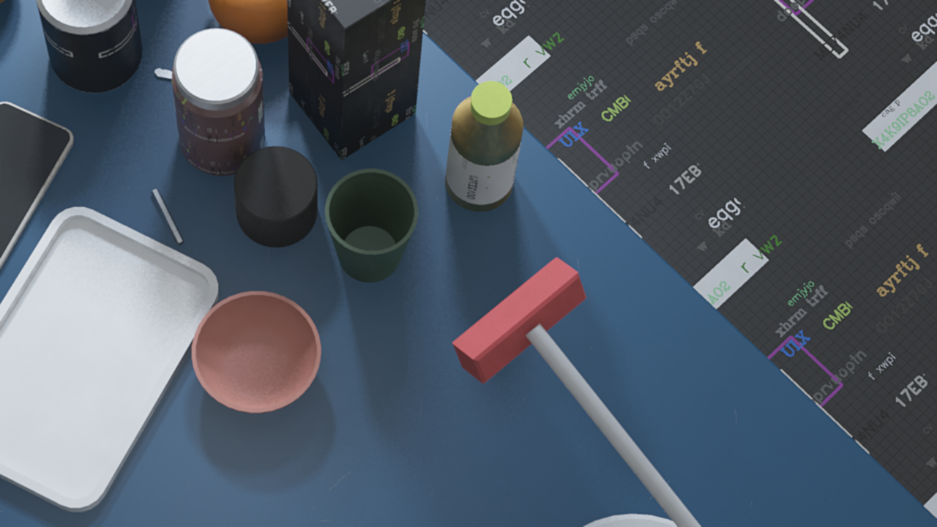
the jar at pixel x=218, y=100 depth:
6 feet
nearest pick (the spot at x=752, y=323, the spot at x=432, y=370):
the spot at x=432, y=370
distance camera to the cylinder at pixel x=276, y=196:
6 feet
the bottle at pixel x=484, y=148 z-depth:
6 feet
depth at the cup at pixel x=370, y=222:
6 feet
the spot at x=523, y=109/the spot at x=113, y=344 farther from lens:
the spot at x=523, y=109
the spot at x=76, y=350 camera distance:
6 feet
